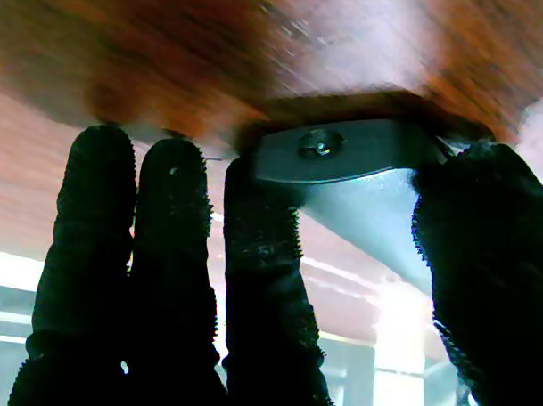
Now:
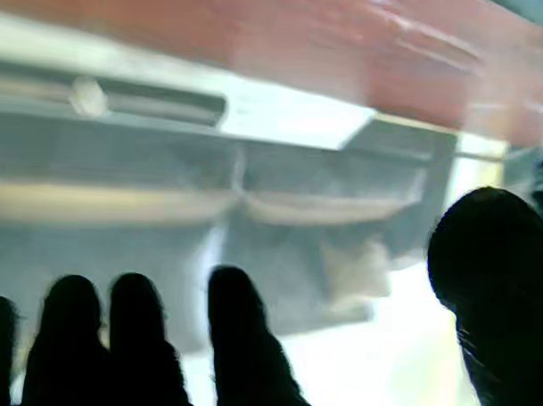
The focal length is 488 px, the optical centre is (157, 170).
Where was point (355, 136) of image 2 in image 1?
hidden
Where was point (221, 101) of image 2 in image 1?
hidden
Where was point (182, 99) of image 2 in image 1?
hidden
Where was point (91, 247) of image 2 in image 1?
out of view
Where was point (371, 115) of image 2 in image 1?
hidden
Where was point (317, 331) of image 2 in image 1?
out of view
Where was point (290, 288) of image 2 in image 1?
out of view
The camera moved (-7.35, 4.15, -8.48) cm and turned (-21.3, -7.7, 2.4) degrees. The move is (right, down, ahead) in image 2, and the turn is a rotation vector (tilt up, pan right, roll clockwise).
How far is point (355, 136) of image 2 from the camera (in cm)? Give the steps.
Same point in image 1: hidden, so can't triangulate
Depth ≈ 84.0 cm
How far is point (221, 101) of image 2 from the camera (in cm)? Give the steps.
Same point in image 1: hidden, so can't triangulate
Depth ≈ 67.9 cm
